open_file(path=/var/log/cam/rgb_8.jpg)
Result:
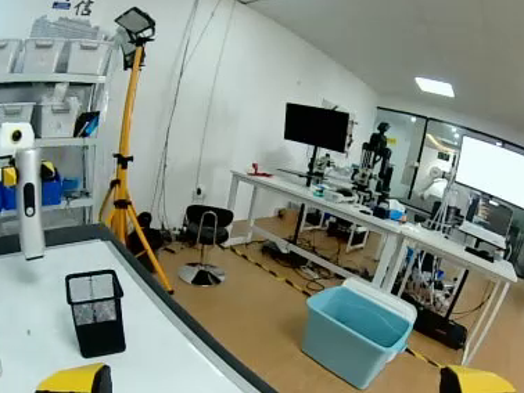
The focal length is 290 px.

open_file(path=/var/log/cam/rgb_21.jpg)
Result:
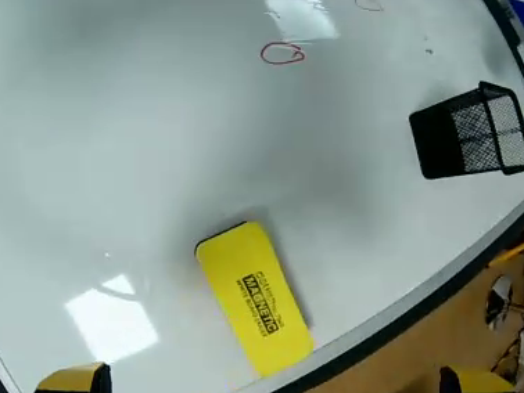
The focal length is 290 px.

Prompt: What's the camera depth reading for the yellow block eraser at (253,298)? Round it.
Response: 0.2 metres

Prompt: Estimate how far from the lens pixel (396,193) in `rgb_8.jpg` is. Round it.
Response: 5.5 metres

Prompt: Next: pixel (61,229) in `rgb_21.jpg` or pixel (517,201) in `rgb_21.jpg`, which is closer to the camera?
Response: pixel (61,229) in `rgb_21.jpg`

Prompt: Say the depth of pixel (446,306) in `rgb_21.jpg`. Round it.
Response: 1.2 metres

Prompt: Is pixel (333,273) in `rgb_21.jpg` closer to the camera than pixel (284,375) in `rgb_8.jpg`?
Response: yes

